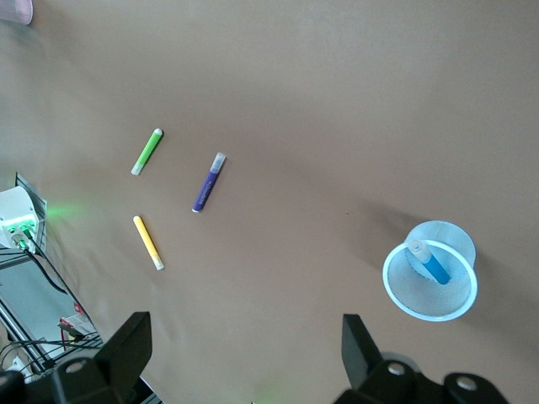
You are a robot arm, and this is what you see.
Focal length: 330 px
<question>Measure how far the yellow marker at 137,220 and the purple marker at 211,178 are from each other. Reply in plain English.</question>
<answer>About 10.2 inches, straight-line.</answer>
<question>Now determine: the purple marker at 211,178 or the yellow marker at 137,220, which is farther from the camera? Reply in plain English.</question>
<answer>My answer is the yellow marker.</answer>
